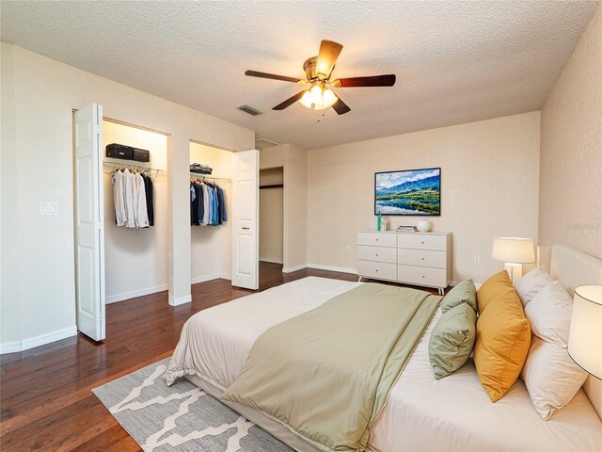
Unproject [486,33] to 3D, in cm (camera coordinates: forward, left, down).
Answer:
(205, -139, -144)

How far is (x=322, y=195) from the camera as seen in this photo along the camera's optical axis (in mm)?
5668

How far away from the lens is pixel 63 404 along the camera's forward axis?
170cm

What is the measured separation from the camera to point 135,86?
2.96 metres

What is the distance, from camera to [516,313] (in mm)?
1194

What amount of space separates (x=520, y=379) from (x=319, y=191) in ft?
15.7

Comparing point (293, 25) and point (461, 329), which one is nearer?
point (461, 329)

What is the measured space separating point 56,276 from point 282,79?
268 centimetres

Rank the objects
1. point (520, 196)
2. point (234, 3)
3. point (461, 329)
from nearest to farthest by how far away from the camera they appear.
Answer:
point (461, 329)
point (234, 3)
point (520, 196)

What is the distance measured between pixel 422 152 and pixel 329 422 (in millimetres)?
4314

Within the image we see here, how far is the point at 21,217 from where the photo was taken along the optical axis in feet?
7.59

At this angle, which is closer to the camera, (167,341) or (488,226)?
(167,341)

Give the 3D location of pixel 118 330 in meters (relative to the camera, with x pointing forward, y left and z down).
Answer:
(2.71, 1.81, 1.04)

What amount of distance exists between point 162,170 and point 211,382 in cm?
322

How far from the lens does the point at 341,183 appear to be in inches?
212

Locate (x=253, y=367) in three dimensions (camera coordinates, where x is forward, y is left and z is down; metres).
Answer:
(1.45, 0.25, 0.75)

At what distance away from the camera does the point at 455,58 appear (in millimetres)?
2383

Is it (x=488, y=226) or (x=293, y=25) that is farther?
(x=488, y=226)

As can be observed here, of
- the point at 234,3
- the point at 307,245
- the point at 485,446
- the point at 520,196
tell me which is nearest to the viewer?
the point at 485,446

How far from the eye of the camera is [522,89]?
2984mm

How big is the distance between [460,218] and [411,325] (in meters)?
3.19

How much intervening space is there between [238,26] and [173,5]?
430mm

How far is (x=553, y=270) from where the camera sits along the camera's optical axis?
203 cm
